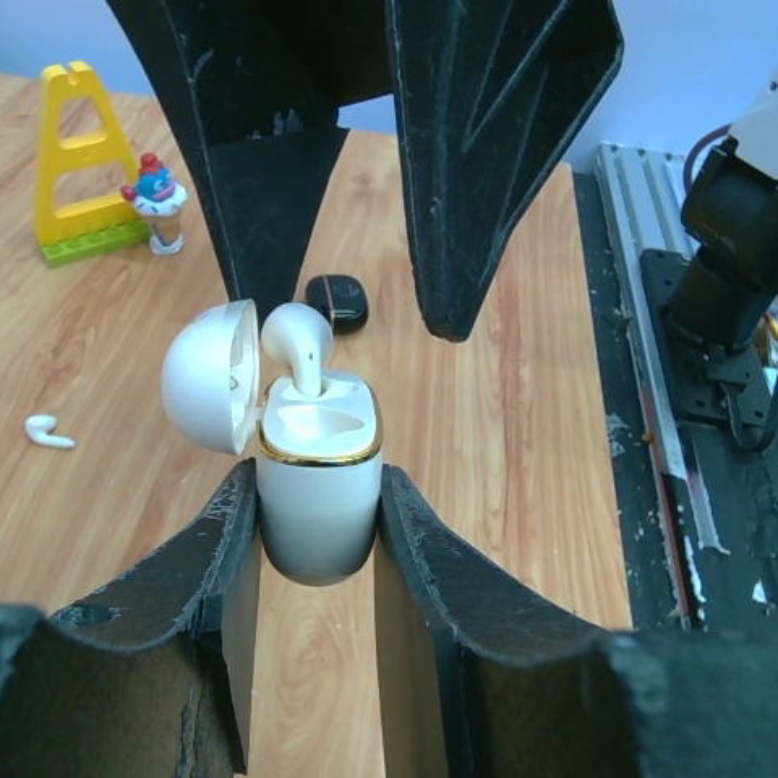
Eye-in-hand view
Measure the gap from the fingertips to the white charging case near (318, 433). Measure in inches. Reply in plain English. The fingertips are 1.4 inches from the white charging case.
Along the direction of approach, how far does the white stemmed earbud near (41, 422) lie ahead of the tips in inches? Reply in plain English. 6.8 inches from the fingertips.
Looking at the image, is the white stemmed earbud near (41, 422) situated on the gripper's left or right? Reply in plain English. My answer: left.
